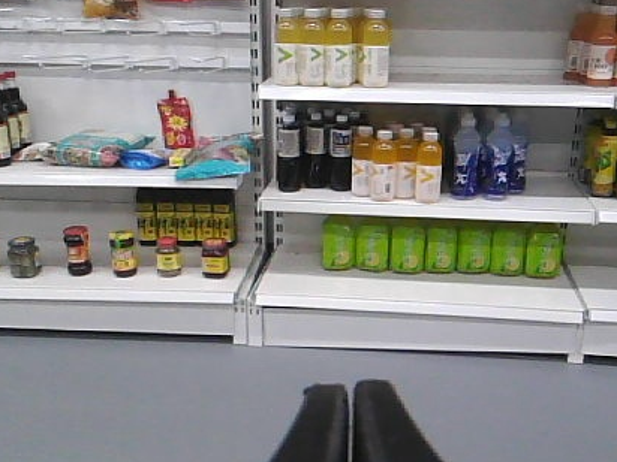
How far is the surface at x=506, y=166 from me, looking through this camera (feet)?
Approximately 6.5 feet.

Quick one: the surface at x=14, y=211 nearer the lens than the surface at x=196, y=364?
Nope.

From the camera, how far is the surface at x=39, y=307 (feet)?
Approximately 7.0 feet.

